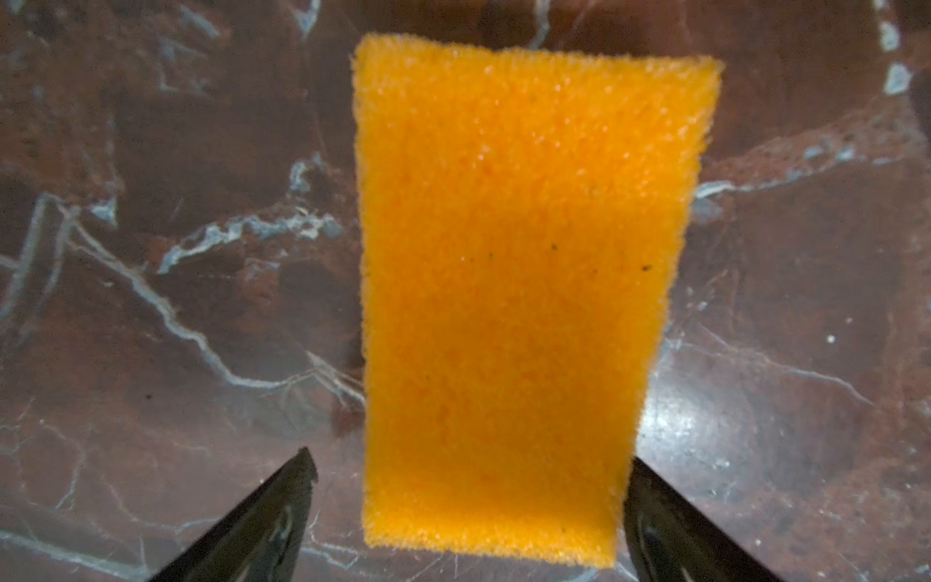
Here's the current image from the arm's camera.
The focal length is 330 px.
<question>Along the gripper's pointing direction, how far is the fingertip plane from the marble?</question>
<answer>0.025 metres</answer>
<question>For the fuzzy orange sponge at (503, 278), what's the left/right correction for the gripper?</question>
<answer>Right: 0.009 metres</answer>
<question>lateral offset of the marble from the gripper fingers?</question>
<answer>Left: 0.089 metres</answer>
